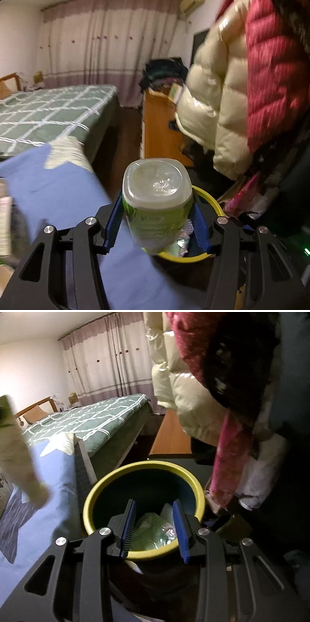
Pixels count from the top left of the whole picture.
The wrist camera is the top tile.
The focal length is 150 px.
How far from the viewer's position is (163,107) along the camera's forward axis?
4.468 ft

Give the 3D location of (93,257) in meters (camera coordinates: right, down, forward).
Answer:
(-0.027, 0.044, 0.048)

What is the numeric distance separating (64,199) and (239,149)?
1.349ft

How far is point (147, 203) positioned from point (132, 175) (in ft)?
0.077

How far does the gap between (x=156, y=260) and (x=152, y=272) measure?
2.6cm

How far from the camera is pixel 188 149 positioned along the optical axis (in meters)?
0.735

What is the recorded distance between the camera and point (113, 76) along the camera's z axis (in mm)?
2460

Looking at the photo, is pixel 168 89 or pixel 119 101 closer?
pixel 168 89

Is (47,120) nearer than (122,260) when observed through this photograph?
No

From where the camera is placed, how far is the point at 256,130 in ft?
0.752

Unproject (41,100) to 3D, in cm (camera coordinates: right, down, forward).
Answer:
(-144.4, -70.4, 134.8)

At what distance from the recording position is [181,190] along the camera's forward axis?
0.097 m

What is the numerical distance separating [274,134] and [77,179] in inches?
17.41

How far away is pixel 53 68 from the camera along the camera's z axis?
2128 mm

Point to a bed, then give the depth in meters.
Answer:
[36,119], 0.932 meters

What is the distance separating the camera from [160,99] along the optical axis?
1.580 metres

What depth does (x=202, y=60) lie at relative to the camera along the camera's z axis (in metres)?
0.311

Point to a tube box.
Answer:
(3, 226)

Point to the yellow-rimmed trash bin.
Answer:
(212, 205)

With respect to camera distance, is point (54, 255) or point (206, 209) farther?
point (206, 209)

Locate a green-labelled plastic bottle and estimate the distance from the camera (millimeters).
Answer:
(156,203), 88 millimeters

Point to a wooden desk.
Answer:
[160,128]
